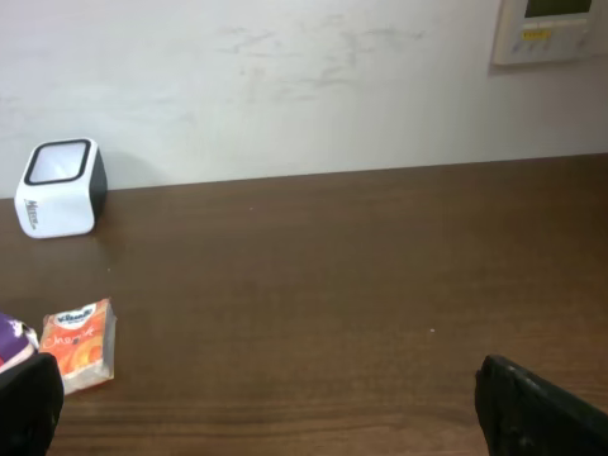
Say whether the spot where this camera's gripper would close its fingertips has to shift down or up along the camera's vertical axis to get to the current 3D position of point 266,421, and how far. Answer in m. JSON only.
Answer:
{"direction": "down", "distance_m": 0.094}

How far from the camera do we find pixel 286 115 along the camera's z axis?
0.590 m

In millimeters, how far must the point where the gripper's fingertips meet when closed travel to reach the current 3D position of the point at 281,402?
210

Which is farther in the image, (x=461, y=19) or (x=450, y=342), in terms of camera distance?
(x=461, y=19)

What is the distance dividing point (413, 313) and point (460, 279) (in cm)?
7.2

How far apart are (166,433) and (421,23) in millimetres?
551

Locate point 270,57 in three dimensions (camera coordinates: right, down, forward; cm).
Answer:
(-4.6, -22.8, 54.7)

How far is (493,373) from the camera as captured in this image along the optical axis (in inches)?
3.64

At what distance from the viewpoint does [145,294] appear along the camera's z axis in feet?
1.273

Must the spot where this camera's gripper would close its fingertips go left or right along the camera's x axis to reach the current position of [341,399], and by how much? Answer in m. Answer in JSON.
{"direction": "right", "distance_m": 0.035}

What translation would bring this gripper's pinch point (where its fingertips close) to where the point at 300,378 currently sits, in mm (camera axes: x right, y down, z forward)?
(7, 76, 209)

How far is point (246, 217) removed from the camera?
523 mm

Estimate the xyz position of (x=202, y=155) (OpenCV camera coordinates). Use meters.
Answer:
(-0.153, -0.109, 0.604)

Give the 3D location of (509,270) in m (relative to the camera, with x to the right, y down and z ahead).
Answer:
(0.197, 0.041, 0.415)

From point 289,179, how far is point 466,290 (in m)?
0.320

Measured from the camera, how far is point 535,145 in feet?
2.178

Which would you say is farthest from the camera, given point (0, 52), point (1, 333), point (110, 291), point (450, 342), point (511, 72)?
point (511, 72)

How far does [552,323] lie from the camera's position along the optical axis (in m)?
0.353

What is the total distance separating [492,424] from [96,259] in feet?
1.459

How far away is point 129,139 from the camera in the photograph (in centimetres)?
57.9

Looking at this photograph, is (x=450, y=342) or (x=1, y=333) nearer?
(x=1, y=333)

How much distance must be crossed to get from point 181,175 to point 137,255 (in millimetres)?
201

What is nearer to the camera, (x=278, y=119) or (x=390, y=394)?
(x=390, y=394)

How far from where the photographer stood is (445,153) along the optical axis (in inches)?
25.66

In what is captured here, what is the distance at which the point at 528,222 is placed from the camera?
1.628 ft

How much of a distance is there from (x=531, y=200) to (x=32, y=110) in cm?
67.9

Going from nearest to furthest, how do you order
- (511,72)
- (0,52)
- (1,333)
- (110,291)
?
(1,333) → (110,291) → (0,52) → (511,72)
